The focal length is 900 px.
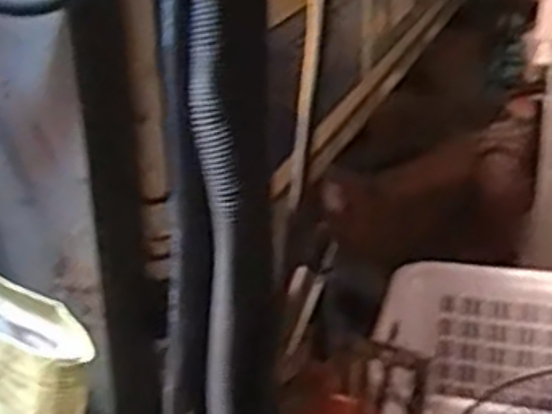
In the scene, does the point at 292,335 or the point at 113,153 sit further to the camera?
the point at 292,335

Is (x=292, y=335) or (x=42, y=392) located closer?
(x=42, y=392)

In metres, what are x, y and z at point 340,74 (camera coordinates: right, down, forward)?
(0.166, -0.348, 2.428)

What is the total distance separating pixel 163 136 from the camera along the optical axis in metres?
0.729

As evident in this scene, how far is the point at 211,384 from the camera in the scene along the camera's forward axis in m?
0.645

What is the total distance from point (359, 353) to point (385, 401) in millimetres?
110

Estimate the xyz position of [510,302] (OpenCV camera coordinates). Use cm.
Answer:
(59.3, 24.4, 238.4)

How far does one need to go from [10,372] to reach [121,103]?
256 mm

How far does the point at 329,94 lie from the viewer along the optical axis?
2384mm

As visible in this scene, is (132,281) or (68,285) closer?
(68,285)

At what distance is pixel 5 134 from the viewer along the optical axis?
22.57 inches

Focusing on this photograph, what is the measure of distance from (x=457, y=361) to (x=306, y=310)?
0.999m

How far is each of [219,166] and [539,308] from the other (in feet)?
6.507

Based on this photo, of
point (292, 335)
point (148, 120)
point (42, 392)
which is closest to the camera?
point (42, 392)

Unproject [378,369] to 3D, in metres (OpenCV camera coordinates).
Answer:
(0.203, 0.326, 1.832)

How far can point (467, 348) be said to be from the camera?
8.030ft

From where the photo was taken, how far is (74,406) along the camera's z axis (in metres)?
0.550

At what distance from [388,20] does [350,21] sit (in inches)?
19.61

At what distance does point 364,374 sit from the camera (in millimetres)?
1840

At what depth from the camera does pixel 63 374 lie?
0.535m

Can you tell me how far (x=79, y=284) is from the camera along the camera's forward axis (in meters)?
0.603

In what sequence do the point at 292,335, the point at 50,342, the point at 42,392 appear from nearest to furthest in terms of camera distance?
the point at 42,392 < the point at 50,342 < the point at 292,335

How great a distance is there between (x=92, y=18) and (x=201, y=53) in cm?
17.2
